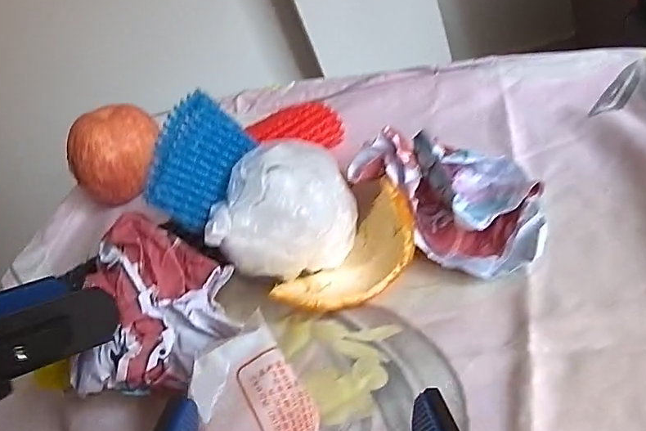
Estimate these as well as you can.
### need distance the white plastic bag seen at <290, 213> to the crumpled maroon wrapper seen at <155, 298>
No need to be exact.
6 centimeters

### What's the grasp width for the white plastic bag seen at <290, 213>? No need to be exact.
6 centimeters

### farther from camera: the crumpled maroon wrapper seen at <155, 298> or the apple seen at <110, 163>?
The apple

